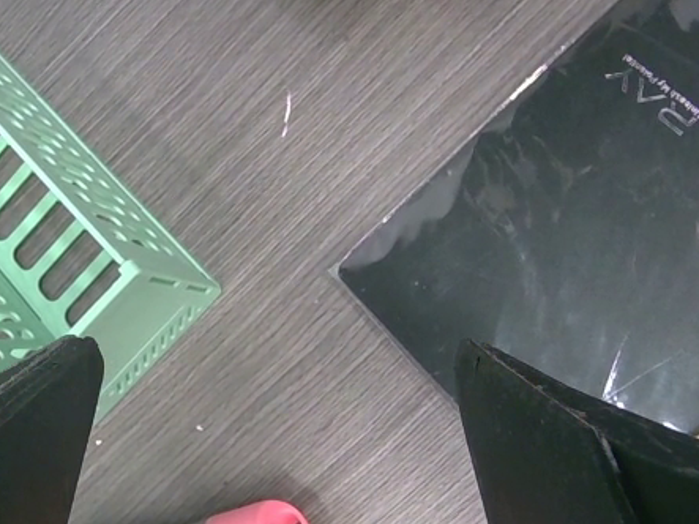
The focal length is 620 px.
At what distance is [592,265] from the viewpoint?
0.898 ft

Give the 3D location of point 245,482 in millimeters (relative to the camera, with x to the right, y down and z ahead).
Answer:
(-49, 104, 287)

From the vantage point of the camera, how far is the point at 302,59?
1.014ft

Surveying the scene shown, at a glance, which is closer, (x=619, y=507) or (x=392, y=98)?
(x=619, y=507)

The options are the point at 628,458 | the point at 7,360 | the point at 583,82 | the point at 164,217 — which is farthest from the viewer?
the point at 164,217

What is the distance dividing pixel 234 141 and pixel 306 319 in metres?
0.10

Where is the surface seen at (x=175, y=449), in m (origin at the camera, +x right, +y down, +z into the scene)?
(-0.085, 0.091, 0.294)

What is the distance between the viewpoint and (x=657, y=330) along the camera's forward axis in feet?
0.87

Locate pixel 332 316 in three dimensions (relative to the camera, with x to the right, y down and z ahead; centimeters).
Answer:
(-0.9, 2.6, 29.1)

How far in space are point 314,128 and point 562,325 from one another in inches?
5.71

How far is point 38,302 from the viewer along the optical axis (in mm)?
310

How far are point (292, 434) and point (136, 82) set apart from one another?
0.654 ft

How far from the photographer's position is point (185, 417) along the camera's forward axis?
295 mm

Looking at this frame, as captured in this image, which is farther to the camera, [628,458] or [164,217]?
[164,217]

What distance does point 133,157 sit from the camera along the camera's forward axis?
1.038ft

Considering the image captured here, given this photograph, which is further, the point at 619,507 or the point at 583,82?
the point at 583,82

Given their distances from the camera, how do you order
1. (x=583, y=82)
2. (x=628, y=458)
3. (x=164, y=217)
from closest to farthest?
(x=628, y=458) → (x=583, y=82) → (x=164, y=217)

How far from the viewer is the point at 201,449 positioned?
0.958ft

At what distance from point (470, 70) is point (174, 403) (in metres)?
0.21

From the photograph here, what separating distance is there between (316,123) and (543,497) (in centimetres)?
23.2

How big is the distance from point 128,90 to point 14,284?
0.393ft

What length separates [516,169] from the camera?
0.935ft

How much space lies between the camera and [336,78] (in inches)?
12.02
